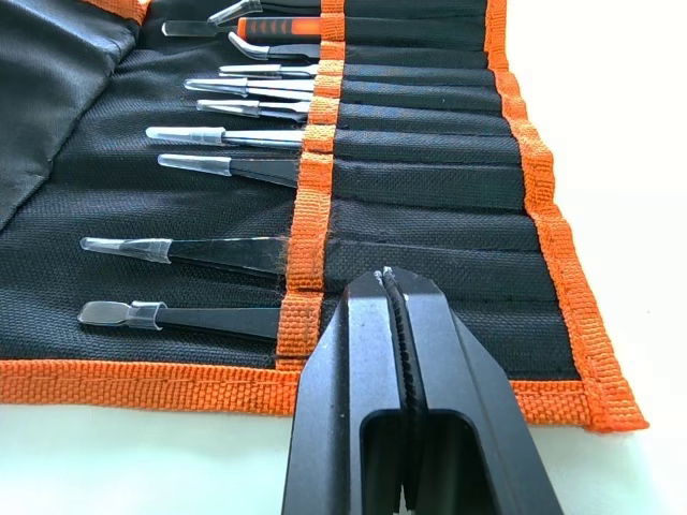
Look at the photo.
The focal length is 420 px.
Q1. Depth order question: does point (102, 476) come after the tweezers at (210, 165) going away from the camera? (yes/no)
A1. no

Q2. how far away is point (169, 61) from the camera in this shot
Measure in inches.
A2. Roughly 6.8 inches from the viewpoint.

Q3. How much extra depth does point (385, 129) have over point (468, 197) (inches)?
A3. Roughly 0.8 inches.

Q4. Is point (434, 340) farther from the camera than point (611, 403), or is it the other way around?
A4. It's point (611, 403).

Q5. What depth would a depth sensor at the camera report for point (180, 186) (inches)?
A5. It's roughly 5.2 inches from the lens.

